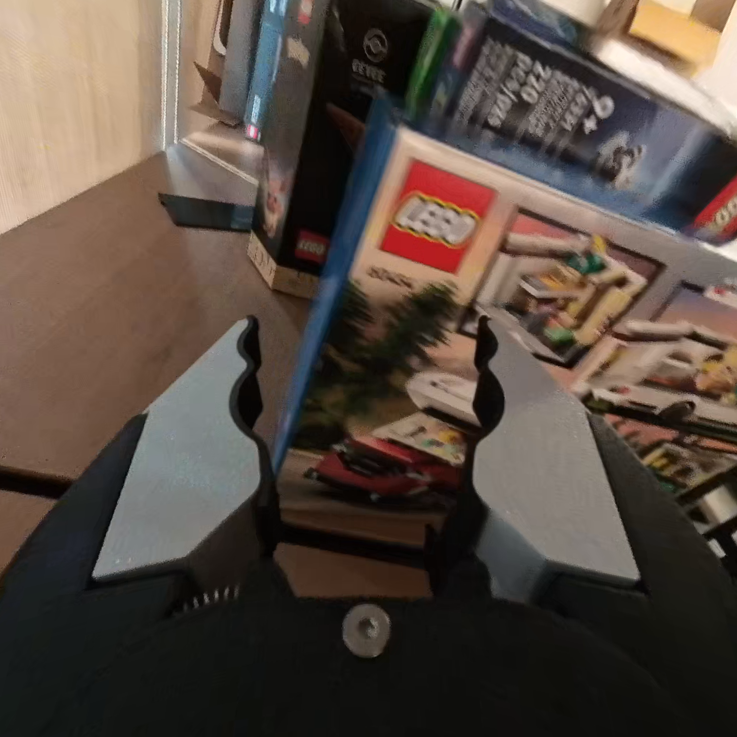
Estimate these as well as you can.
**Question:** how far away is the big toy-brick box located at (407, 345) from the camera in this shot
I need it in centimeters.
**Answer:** Close to 16.3 cm.

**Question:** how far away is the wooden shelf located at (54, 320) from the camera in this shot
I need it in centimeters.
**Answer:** Close to 29.7 cm.

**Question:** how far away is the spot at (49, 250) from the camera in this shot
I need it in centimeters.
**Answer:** Close to 35.0 cm.

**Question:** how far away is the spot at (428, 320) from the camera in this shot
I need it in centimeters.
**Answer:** Close to 15.5 cm.

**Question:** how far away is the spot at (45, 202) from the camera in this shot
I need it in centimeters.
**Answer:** Close to 39.2 cm.

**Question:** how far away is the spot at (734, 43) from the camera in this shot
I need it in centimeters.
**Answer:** Close to 227.9 cm.

